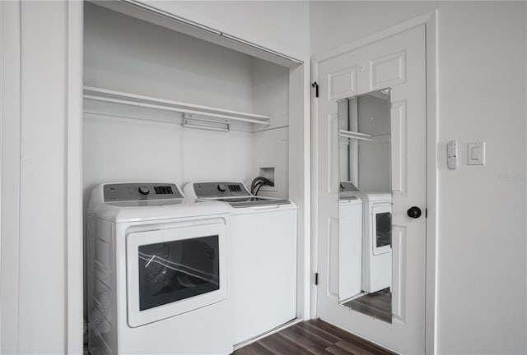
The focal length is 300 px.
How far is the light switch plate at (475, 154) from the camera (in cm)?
155.2
